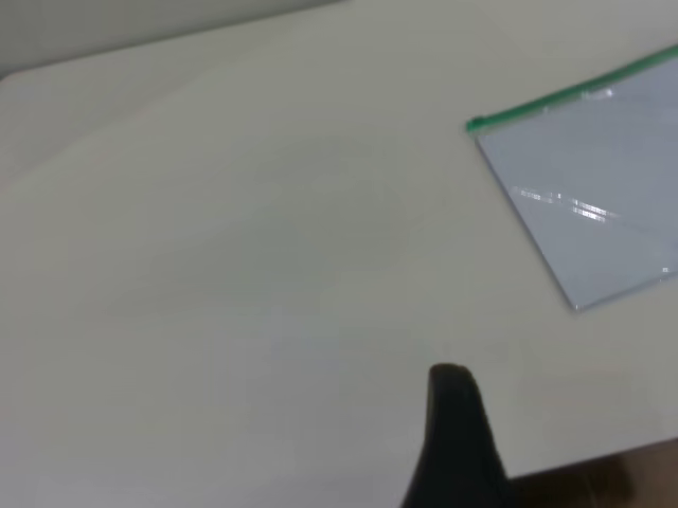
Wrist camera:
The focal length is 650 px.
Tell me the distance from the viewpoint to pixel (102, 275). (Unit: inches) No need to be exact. About 26 inches
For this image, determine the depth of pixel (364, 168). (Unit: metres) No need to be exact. About 0.69 metres
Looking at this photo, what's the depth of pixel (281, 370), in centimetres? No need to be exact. About 61 centimetres
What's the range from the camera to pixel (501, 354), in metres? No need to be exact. About 0.60 metres
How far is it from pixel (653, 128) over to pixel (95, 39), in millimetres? About 621 millimetres
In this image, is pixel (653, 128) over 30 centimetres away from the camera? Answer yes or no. Yes
